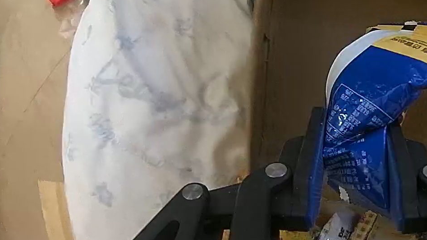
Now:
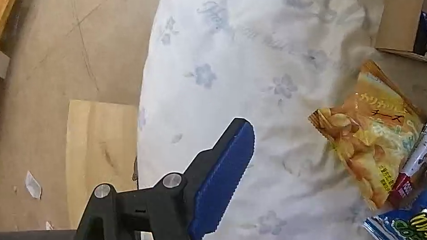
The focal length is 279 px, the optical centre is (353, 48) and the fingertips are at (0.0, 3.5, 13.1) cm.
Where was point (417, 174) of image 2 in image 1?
out of view
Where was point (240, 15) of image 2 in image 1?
[120, 126]
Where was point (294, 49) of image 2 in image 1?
[169, 165]
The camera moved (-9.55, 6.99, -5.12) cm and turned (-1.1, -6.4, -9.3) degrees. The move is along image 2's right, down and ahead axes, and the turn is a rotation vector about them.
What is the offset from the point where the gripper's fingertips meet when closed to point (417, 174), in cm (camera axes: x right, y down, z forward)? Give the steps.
Same point in image 1: out of view, so can't triangulate
Depth by eye ~ 21.9 cm
Right of the camera ~ 5.6 cm
Down from the camera ~ 11.0 cm
Offset = (right, down, depth) - fingertips = (5.6, 11.0, 21.9) - (0.0, 3.5, 13.1) = (5.6, 7.5, 8.8) cm
If I closed now, would that point be between the fingertips? no
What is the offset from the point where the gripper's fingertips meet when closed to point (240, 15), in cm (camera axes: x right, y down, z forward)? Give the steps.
Same point in image 1: (120, 126)
Lens distortion: too large to triangulate
Depth by eye ~ 26.3 cm
Right of the camera ~ -11.4 cm
Down from the camera ~ -3.3 cm
Offset = (right, down, depth) - fingertips = (-11.4, -3.3, 26.3) - (0.0, 3.5, 13.1) = (-11.4, -6.8, 13.2) cm
If I closed now, would that point be between the fingertips? no
